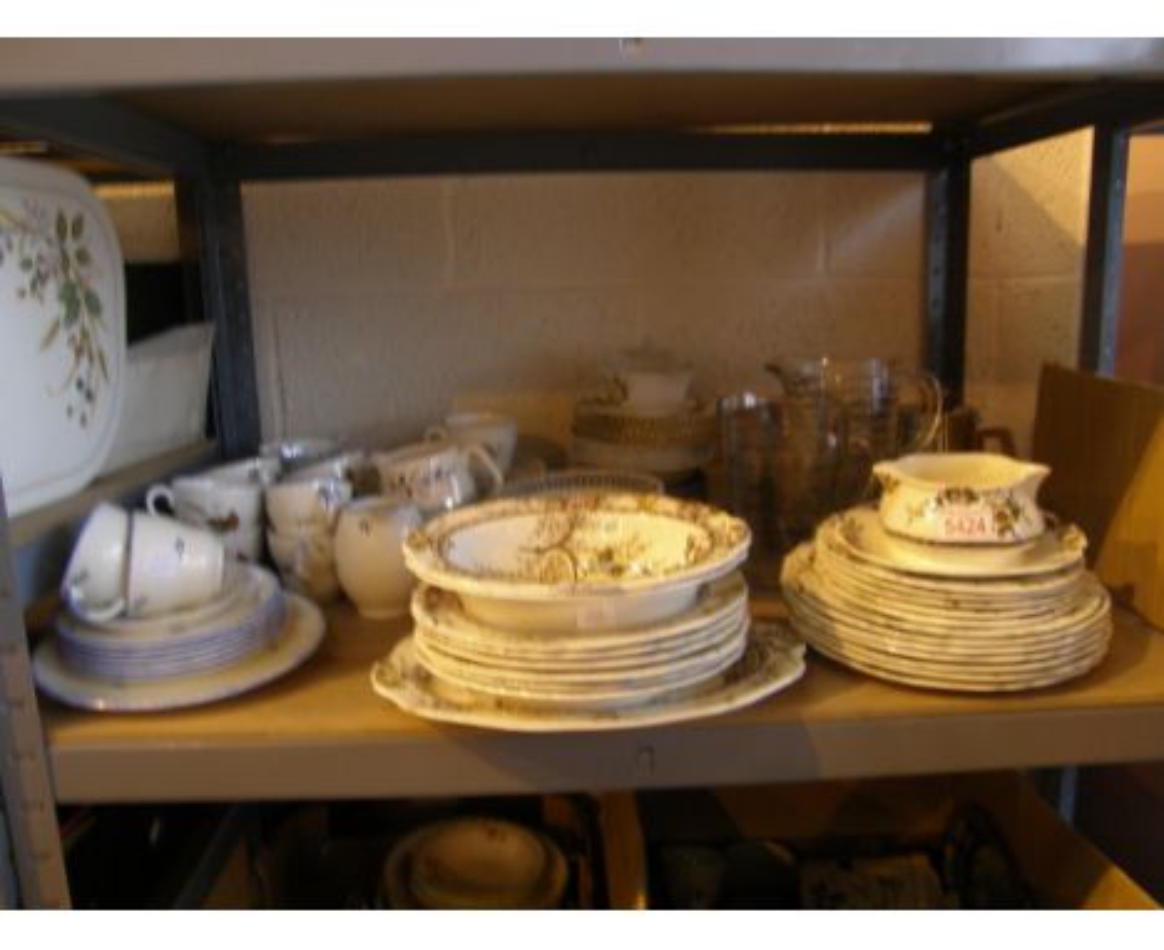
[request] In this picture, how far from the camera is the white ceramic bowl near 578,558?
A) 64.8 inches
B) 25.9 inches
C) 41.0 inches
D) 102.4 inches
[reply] C
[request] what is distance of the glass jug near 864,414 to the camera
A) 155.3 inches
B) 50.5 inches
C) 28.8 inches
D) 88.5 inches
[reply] B
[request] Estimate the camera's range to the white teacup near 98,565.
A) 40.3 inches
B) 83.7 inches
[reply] A
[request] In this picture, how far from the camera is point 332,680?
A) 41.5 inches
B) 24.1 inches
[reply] A
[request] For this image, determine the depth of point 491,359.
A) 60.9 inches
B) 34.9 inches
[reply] A
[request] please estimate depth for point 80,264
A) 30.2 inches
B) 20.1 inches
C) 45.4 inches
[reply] C
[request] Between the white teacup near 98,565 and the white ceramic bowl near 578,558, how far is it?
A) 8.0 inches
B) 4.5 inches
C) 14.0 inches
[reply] C
